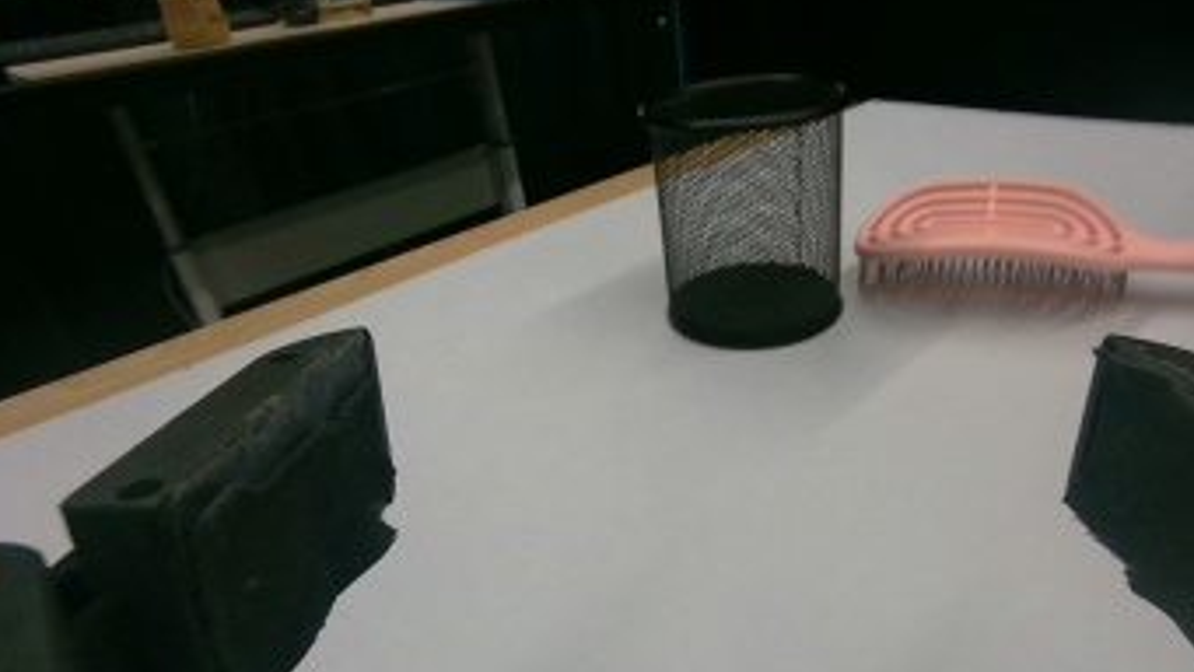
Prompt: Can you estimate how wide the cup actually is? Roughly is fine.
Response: To grasp the cup, the gripper must open about 3 in.

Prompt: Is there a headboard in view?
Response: No

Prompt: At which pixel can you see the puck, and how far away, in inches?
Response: No puck in view, so I can't say.

